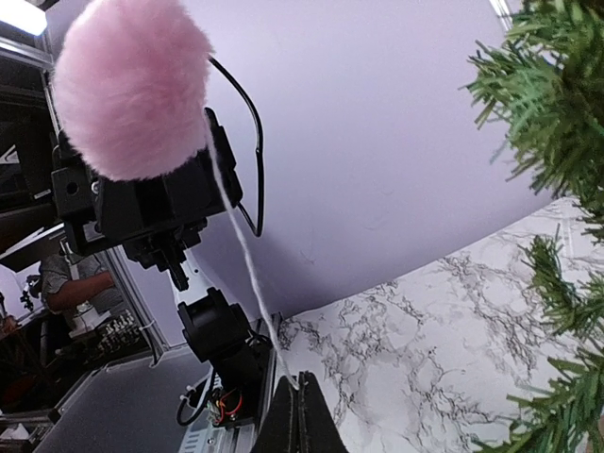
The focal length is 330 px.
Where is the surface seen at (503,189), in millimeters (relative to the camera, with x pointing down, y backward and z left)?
(-79, -625, -469)

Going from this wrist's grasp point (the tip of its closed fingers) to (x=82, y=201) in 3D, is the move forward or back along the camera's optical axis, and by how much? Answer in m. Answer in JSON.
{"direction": "forward", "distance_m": 0.051}

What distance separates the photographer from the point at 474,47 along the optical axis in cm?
57.4

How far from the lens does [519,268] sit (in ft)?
1.414

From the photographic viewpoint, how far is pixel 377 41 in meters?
0.571

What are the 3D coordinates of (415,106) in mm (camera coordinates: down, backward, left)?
(-238, -596, -244)

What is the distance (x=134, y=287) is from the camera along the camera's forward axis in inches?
26.09

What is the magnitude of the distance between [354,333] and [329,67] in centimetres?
48.5

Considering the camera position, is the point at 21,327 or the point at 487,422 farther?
the point at 21,327

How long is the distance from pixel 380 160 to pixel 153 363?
64.8 cm

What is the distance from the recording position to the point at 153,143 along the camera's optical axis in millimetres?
76

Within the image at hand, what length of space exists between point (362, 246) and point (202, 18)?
0.576m

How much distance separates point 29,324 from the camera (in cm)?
251.8

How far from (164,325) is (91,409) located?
0.854ft

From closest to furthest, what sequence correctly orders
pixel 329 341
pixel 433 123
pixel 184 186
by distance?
pixel 184 186 < pixel 329 341 < pixel 433 123

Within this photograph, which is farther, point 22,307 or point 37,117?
point 22,307

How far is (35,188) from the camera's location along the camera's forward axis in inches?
26.54

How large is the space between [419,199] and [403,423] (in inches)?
17.91

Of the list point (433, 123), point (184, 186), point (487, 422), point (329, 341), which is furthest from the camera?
point (433, 123)

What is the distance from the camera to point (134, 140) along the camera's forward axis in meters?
0.071

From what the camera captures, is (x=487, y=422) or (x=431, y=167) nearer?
(x=487, y=422)

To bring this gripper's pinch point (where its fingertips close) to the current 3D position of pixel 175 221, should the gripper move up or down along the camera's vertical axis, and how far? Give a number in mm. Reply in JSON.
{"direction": "up", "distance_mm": 53}

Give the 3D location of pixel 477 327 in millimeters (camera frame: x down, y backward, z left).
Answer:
(133, -362, -237)

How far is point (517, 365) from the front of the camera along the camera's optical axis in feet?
0.880

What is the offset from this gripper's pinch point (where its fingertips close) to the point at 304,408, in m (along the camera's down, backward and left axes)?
(-0.006, 0.021, -0.001)

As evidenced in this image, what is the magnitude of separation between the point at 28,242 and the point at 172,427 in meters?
0.652

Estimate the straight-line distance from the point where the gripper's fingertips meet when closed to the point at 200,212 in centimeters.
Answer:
10.2
